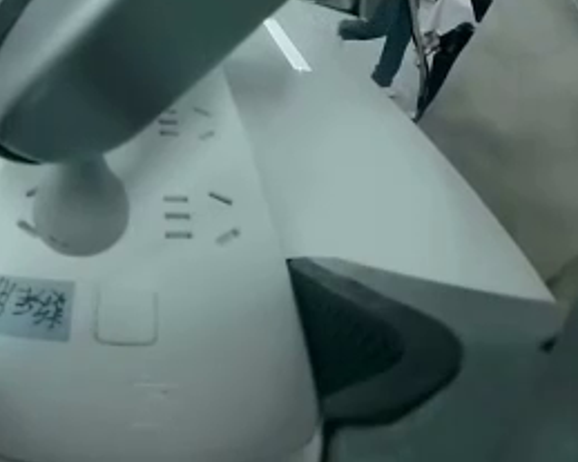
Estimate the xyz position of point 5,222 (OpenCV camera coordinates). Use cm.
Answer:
(-9.3, 0.4, 8.9)

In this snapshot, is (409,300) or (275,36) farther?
(275,36)

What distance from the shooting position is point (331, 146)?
0.184 meters

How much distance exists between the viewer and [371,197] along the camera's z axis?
0.173m

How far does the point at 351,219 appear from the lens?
6.31 inches

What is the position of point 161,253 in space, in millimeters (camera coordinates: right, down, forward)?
(-40, 9, 109)

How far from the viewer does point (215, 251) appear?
11.7 centimetres

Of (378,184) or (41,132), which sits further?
(378,184)

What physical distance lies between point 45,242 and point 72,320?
1.11 inches

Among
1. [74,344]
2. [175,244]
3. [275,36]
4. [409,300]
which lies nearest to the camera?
[409,300]

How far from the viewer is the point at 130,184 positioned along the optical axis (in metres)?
0.113

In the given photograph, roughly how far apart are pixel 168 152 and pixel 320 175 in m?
0.083

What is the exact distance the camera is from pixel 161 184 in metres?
0.115

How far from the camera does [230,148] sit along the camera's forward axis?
0.117m

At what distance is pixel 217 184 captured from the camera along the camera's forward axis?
129mm

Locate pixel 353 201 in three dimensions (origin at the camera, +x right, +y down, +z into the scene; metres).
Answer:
(0.029, -0.012, 0.166)

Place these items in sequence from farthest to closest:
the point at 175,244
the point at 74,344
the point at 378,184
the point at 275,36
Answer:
the point at 275,36 → the point at 378,184 → the point at 175,244 → the point at 74,344

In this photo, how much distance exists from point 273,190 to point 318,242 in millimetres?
28

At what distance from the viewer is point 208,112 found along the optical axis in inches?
5.95

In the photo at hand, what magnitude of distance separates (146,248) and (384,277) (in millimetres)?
72

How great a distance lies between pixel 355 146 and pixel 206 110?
8.5cm

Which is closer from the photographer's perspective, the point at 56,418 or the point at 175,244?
the point at 56,418
